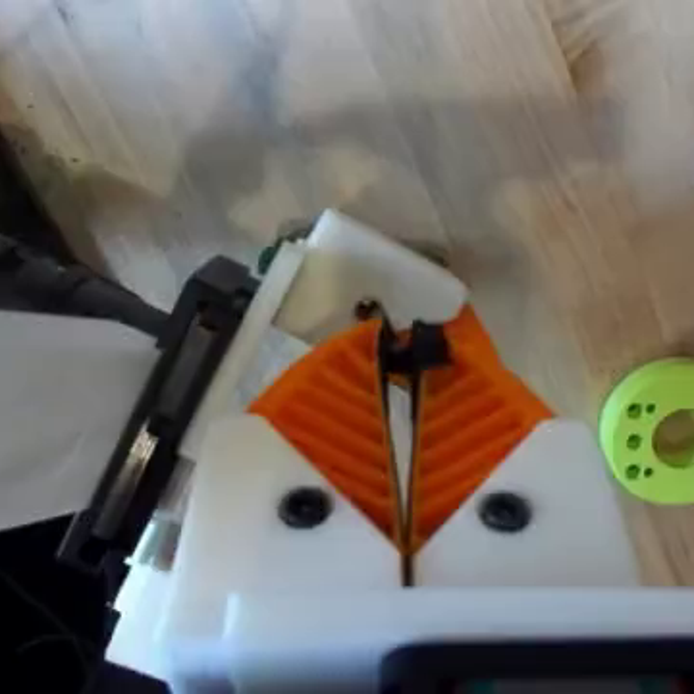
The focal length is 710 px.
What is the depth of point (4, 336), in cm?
16.4
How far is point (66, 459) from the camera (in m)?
0.194
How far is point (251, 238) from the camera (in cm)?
39.5
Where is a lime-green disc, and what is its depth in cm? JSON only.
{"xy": [679, 388], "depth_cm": 39.9}
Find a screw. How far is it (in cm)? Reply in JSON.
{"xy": [307, 504], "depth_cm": 14.1}
